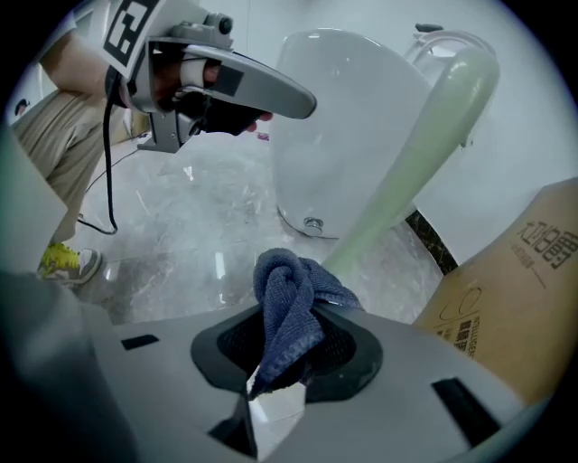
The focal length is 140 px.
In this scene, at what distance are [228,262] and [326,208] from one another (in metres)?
0.261

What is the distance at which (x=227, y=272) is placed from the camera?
11.42 inches

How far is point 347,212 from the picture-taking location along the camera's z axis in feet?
1.029

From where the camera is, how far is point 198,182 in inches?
17.93

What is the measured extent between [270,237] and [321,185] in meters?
0.196

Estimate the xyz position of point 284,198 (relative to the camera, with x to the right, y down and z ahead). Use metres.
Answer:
(-0.017, -0.092, 0.358)

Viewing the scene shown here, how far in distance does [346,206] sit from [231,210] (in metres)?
0.329

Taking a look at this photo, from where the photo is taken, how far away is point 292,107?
84 millimetres

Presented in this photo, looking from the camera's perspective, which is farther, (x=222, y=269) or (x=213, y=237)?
(x=213, y=237)

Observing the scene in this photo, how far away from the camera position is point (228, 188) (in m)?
0.466

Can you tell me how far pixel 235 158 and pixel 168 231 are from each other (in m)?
0.490

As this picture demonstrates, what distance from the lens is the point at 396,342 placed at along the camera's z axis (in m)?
0.040

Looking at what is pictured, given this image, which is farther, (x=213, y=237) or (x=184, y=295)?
(x=213, y=237)

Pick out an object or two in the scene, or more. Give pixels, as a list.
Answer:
- upright toilet brush (424, 145)
- cloth (291, 303)

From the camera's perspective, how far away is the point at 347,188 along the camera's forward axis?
10.18 inches

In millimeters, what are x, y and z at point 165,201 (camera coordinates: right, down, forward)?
(-423, -108, 365)

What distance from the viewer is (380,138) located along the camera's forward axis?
17.2cm

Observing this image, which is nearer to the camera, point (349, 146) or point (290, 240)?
point (349, 146)
